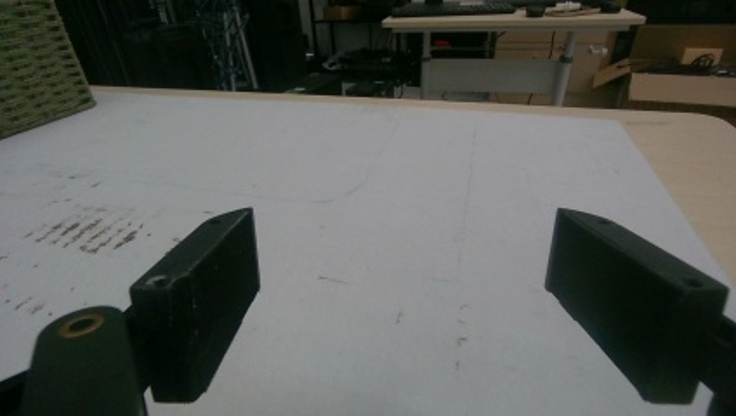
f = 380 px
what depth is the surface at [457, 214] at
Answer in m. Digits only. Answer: 0.229
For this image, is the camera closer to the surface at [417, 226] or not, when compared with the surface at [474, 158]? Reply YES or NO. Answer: YES
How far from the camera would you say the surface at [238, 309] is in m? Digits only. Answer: 0.088
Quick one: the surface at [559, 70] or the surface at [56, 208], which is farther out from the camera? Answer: surface at [559, 70]
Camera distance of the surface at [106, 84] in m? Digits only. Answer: 1.306
